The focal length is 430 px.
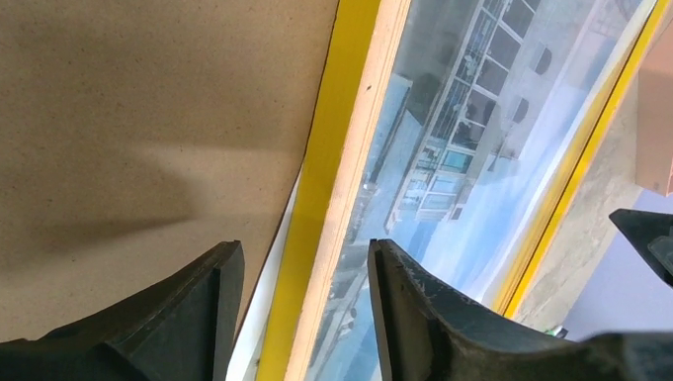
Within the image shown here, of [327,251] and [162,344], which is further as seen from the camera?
[327,251]

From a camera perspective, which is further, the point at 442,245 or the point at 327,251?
the point at 442,245

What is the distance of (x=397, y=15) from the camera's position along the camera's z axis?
0.149 meters

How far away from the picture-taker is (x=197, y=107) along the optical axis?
0.453ft

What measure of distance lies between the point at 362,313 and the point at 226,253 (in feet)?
0.543

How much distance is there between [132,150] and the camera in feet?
0.430

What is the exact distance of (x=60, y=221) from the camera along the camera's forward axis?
0.127 metres

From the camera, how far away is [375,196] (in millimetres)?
221

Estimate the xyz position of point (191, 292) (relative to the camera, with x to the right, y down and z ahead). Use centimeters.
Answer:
(-3.2, 2.3, 9.4)

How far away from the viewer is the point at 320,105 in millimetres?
165

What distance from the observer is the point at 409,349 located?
97 millimetres

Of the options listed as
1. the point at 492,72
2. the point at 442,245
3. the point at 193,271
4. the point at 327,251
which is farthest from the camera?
the point at 442,245

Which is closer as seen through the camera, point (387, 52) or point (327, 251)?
point (387, 52)

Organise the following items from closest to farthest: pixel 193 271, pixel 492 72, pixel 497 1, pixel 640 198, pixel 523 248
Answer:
pixel 193 271 < pixel 497 1 < pixel 492 72 < pixel 523 248 < pixel 640 198

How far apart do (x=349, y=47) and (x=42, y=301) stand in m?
0.134

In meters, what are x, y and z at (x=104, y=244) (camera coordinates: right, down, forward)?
(-0.077, 0.018, 0.139)

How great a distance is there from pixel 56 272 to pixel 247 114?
80 millimetres

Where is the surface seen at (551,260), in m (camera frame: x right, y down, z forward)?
(0.272, 0.088, 0.541)

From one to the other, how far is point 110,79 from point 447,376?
4.44 inches

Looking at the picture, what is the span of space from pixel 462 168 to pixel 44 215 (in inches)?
8.75

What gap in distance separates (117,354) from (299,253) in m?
0.128

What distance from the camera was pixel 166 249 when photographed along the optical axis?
15.6cm

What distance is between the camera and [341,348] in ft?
0.905
